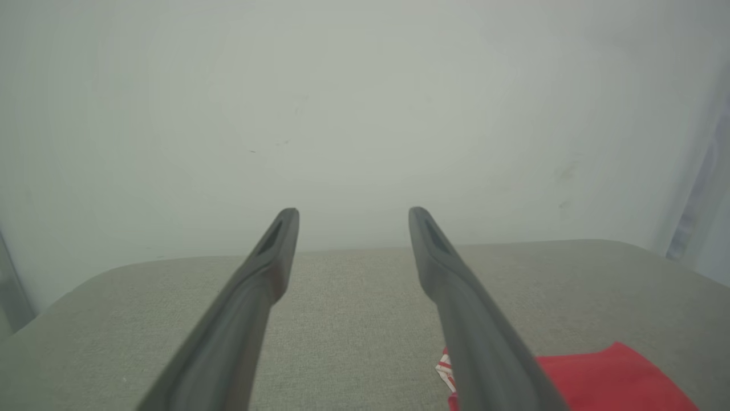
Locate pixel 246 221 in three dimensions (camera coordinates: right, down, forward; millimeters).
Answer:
(-287, 61, 677)

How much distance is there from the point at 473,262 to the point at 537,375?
0.47 metres

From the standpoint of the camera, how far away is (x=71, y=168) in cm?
57.7

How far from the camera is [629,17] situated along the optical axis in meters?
0.64

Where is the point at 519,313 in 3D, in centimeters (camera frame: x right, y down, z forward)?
(20.1, 15.2, 36.0)

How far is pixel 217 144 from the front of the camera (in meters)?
0.61

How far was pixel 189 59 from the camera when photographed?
1.794 feet

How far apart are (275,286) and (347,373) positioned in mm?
243

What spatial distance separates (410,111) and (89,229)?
79.8 cm

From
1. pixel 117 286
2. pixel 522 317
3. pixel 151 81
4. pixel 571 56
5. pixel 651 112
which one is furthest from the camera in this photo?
pixel 651 112

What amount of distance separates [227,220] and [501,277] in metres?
0.60

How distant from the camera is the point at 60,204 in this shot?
1.958 feet

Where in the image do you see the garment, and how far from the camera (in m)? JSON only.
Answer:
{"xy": [604, 379], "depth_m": 0.263}

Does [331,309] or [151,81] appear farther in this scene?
[151,81]

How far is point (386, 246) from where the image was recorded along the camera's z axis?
29.81 inches

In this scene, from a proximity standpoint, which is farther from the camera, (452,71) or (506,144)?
(506,144)

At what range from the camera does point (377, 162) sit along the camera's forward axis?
68.0 cm

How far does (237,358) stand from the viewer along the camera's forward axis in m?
0.06
